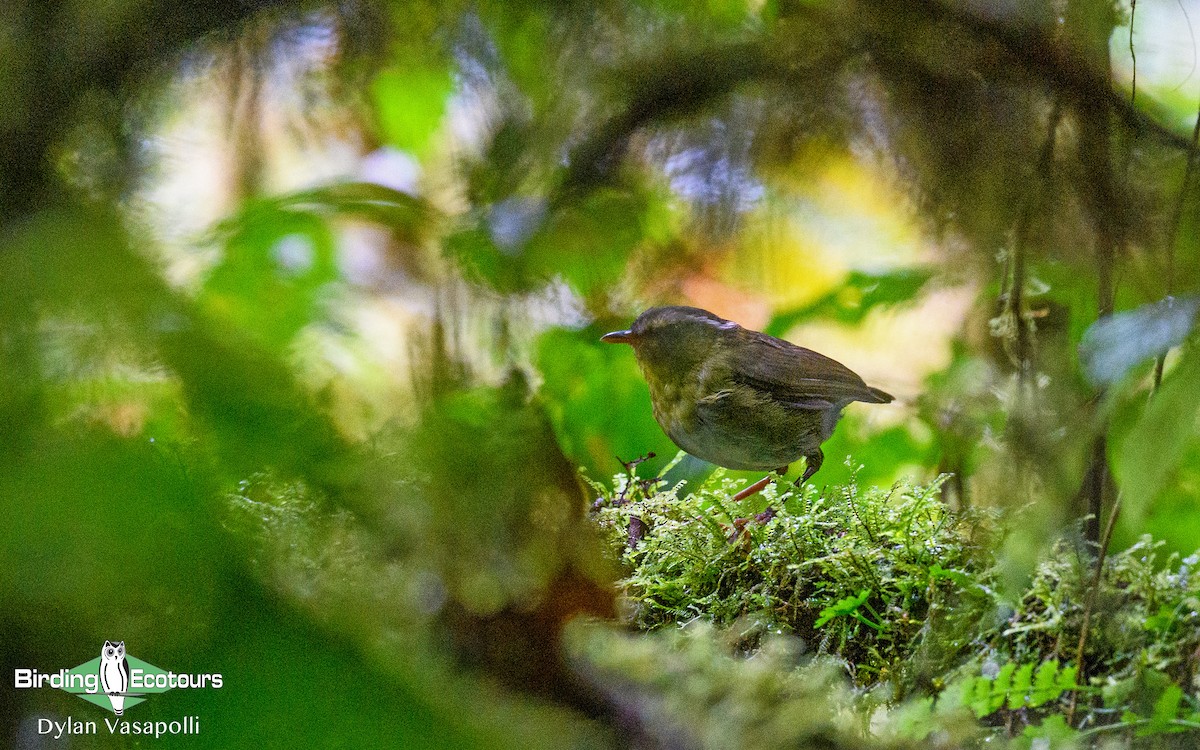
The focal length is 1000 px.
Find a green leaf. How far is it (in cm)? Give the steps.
Location: (856, 299)
Endpoints: (763, 329), (932, 274)
Apparent size = √((932 − 763)² + (329 − 274)²) = 178 px
Actual size ≈ 8.5 cm
Depth = focal length × actual size / apparent size = 1000 × 8.5 / 178 = 47.8 cm
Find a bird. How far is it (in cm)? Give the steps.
Location: (739, 391)
Endpoints: (602, 336), (833, 427)
Apparent size = √((833 − 602)² + (427 − 336)²) = 248 px
Actual size ≈ 11.2 cm
Depth = focal length × actual size / apparent size = 1000 × 11.2 / 248 = 45.2 cm
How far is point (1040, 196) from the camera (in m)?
0.40
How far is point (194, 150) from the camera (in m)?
0.44
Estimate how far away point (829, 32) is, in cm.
42.0
